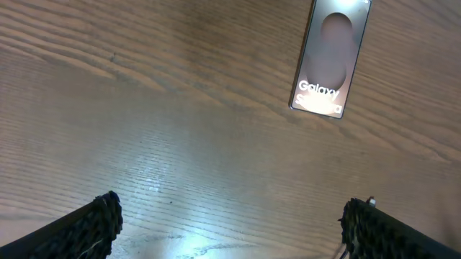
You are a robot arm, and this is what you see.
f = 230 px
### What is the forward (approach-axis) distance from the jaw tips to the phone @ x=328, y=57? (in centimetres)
About 24.6 centimetres.

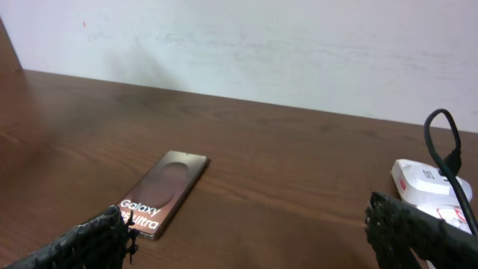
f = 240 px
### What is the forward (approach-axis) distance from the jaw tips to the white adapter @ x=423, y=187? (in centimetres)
About 16.5 centimetres.

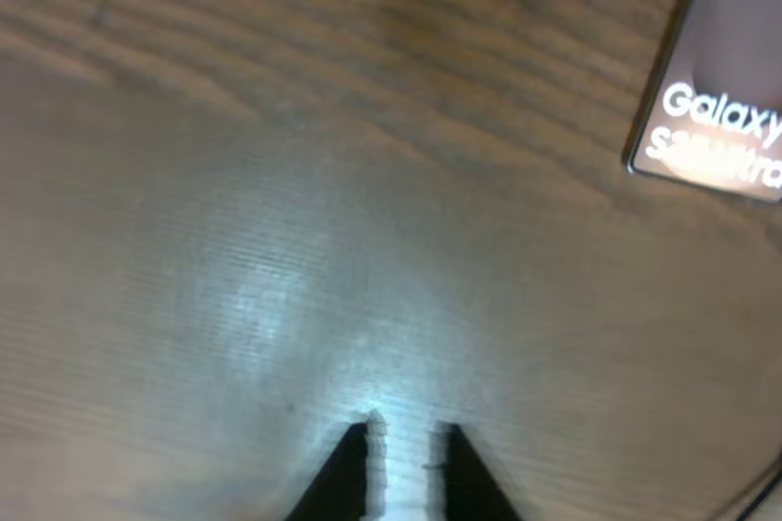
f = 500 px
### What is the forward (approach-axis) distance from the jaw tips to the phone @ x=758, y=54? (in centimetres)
About 15.0 centimetres.

